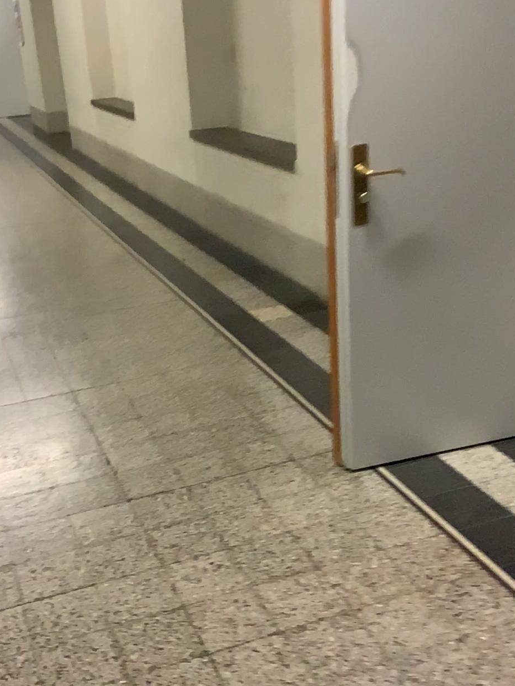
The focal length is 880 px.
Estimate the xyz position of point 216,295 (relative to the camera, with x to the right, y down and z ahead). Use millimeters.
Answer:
(-227, -255, 4790)

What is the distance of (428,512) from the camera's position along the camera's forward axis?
2.68 meters

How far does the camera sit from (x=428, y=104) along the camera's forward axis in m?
2.60

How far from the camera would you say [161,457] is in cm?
309

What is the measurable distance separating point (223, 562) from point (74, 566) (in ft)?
1.42

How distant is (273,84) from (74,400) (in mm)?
2266

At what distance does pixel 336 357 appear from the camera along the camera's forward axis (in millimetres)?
2788

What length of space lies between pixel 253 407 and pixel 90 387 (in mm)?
749

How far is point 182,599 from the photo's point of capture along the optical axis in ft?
7.73

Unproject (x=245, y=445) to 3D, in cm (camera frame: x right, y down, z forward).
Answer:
(-5, 37, 315)

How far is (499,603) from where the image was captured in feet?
7.46

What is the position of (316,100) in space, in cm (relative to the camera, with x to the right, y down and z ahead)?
(29, -122, 448)

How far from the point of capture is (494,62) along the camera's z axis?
2629 millimetres

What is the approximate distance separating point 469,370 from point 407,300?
0.37 m

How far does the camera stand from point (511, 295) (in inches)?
115

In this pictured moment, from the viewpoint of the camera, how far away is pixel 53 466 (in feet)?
10.1

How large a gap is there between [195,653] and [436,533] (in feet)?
2.70
